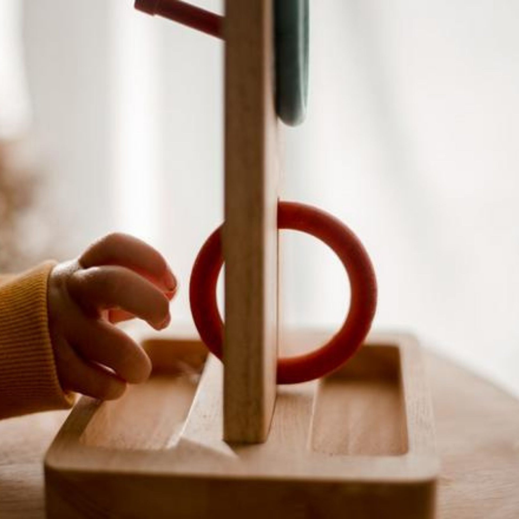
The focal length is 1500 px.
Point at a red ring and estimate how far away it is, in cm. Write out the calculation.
Position in the image: (351, 266)
Opposite edges: (189, 292), (376, 294)
Span in pixels = √((376 − 189)² + (294 − 292)²) = 187 px
Actual span ≈ 6.8 cm
Distance from the camera = focal length × actual span / span in pixels = 1500 × 6.8 / 187 = 54.5 cm
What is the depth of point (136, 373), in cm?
55.8
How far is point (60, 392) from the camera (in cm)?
55.9
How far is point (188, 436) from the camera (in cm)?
51.8
